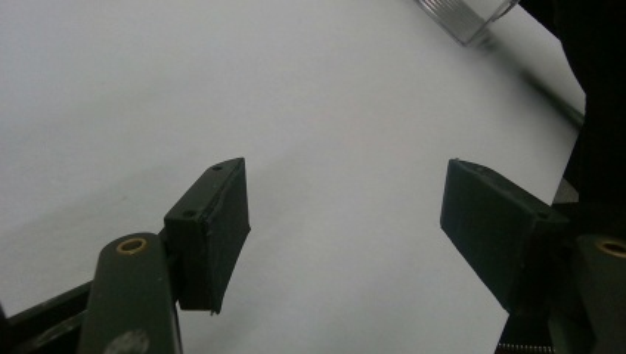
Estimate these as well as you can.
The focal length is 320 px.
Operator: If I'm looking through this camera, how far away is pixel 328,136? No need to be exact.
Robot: 209 mm
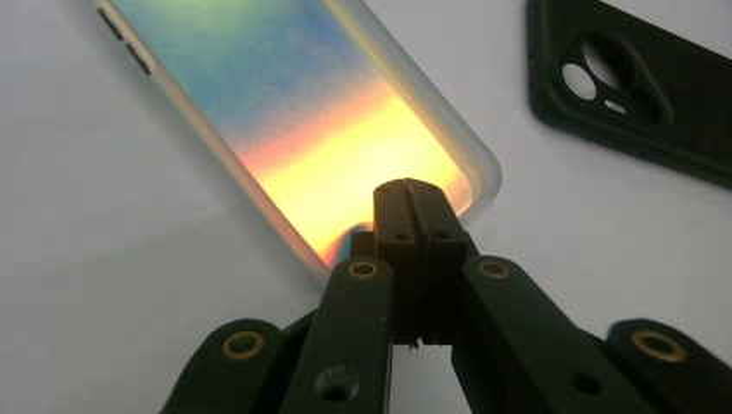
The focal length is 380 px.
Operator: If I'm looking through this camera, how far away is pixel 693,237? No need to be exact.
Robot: 161 mm
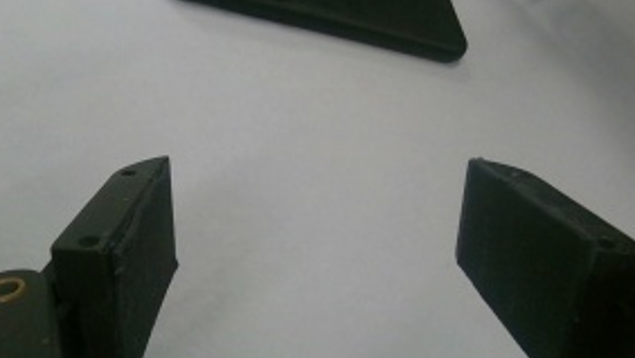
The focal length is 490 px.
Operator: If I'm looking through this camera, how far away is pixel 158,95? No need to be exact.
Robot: 181 mm
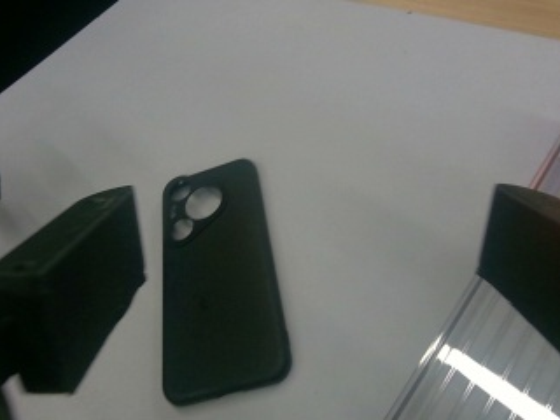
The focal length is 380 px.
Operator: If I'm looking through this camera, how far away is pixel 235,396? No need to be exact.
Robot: 214 mm
